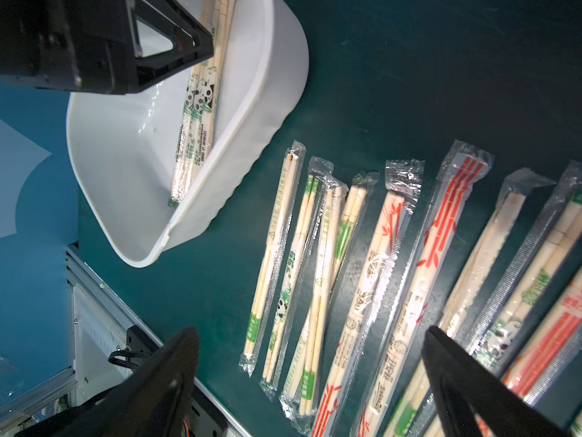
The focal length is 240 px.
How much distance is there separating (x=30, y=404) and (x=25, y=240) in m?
0.34

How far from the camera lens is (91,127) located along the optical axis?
24.6cm

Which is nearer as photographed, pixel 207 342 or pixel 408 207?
pixel 408 207

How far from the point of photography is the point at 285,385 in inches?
9.44

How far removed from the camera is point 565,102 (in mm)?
109

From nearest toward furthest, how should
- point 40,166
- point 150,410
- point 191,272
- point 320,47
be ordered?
point 150,410, point 320,47, point 191,272, point 40,166

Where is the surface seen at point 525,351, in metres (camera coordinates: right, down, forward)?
(0.135, 0.071, 0.136)

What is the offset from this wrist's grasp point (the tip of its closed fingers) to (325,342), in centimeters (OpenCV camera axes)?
(2.4, 5.1, 11.5)

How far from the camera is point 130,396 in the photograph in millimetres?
72

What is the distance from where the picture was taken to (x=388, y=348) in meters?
0.18

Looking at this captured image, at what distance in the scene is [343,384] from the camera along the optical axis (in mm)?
207

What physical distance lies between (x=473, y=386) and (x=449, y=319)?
0.10 metres

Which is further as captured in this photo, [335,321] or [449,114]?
[335,321]

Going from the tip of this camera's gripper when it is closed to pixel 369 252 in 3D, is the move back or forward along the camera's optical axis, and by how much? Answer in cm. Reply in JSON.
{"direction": "forward", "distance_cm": 7.7}

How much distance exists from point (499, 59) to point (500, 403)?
0.15 meters

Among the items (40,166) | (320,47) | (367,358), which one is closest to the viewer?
(320,47)

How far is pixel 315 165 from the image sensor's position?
18.4 cm

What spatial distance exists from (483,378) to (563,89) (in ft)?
0.44

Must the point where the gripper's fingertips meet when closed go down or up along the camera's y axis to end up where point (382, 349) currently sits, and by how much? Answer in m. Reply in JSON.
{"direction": "down", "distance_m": 0.044}

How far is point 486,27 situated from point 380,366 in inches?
8.32

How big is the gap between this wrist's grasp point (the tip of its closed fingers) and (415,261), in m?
0.10

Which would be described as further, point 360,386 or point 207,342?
point 207,342

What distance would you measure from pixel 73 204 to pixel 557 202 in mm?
592

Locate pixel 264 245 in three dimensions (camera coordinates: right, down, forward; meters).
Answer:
(-0.023, 0.022, 0.225)

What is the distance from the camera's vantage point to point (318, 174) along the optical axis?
0.18 meters

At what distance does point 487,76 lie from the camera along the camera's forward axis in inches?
4.82

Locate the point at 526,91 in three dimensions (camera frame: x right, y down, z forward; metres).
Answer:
(0.121, -0.061, 0.116)
